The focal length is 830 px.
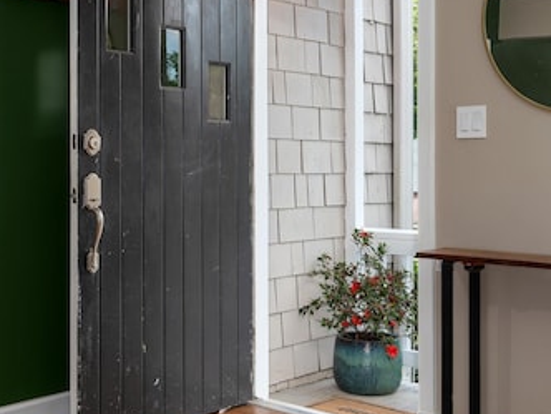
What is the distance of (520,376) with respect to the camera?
10.1 feet

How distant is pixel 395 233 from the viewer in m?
4.68

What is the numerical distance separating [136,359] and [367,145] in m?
2.06

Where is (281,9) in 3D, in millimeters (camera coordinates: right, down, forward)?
(30, -1034, 4304)

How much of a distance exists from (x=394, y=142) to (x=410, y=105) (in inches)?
9.4

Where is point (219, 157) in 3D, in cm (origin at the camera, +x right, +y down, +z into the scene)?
(-25, -22, 372)

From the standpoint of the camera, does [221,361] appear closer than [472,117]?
No

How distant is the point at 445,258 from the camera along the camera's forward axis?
2.93 m

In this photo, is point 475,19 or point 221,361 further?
point 221,361

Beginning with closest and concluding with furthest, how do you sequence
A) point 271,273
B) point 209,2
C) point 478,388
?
1. point 478,388
2. point 209,2
3. point 271,273

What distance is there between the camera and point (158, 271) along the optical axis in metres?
3.47

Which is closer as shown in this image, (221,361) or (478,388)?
(478,388)

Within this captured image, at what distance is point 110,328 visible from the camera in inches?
130

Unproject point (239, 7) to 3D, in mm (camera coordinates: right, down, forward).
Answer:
(-164, -917, 3785)

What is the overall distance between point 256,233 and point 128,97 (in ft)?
3.21

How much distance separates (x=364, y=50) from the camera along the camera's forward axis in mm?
4791

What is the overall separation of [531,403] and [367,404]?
1269 millimetres

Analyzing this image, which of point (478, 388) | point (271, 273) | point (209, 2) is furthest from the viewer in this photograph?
point (271, 273)

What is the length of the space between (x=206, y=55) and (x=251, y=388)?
155 centimetres

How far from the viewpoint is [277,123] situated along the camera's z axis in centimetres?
431

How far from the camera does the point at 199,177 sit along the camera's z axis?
11.9ft

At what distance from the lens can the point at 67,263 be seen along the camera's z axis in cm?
359

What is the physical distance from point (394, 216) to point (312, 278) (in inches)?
28.9
